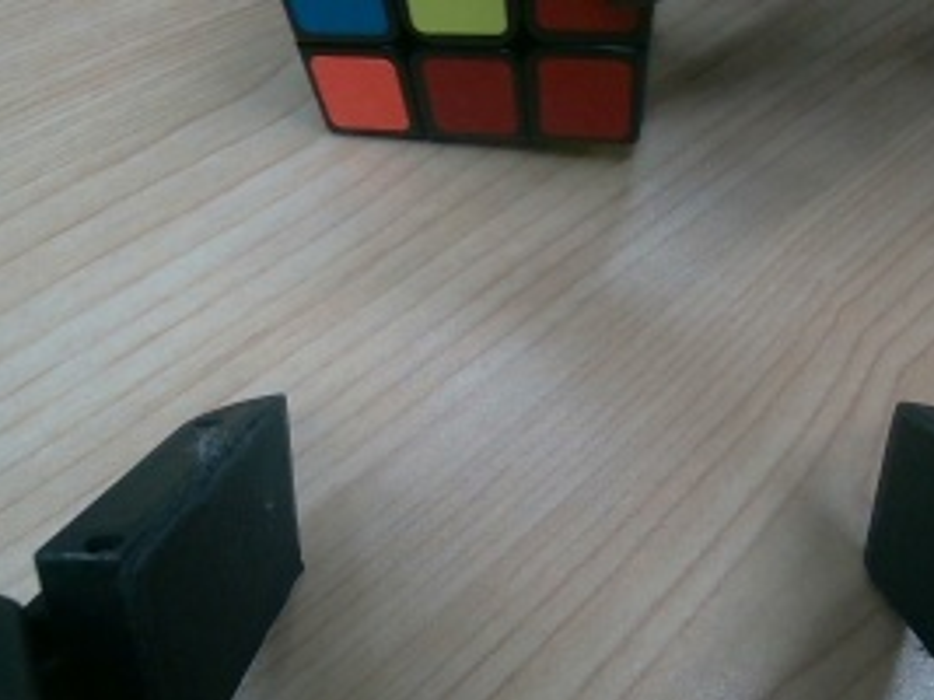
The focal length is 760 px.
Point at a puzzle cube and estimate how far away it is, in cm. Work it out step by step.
Position in the image: (470, 64)
Endpoints: (309, 71), (641, 71)
Size in pixels = 641 − 309 = 332 px
True size ≈ 5.4 cm
Depth = focal length × true size ÷ size in pixels = 760 × 5.4 ÷ 332 = 12.4 cm
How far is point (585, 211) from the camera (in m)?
0.13
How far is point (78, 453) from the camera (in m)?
0.11
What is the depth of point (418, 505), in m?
0.10
